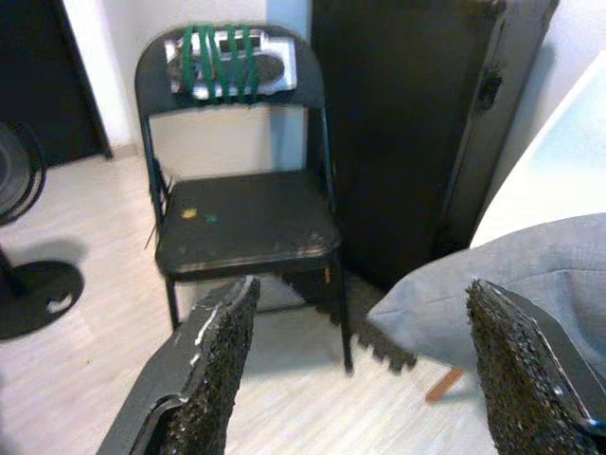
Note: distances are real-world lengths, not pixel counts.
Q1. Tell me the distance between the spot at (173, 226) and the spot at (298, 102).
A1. 39.3 cm

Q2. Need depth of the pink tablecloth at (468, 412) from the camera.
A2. There isn't a pink tablecloth in this view.

